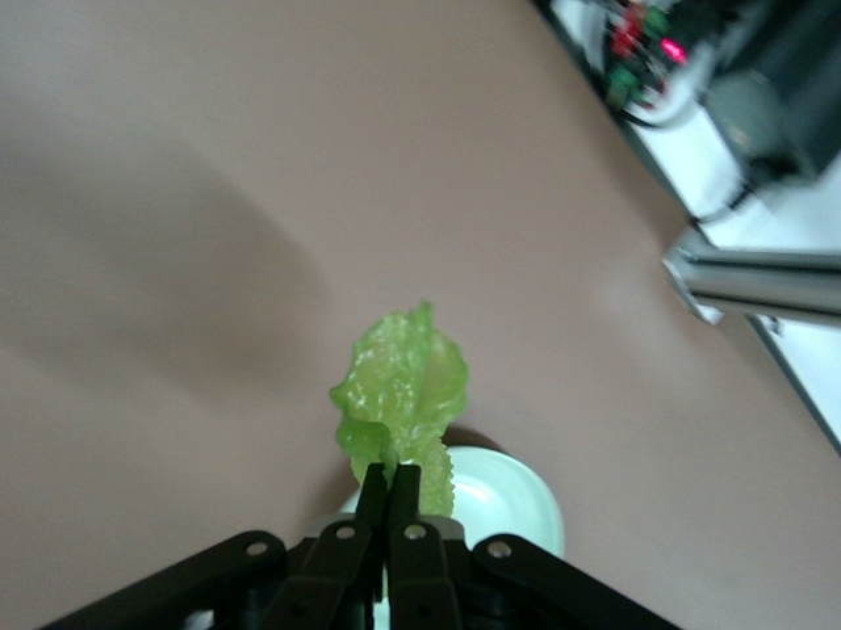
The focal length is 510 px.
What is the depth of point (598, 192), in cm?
40.3
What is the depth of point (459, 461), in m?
0.377
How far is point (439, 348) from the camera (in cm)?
16.4
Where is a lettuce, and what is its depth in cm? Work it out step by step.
Position in the image: (401, 393)
Opposite edges: (388, 478), (408, 312)
Apparent size = sqrt((408 - 388)^2 + (478 - 312)^2) = 167 px
Real size ≈ 5.2 cm
Depth = focal length * real size / apparent size = 510 * 5.2 / 167 = 15.9 cm
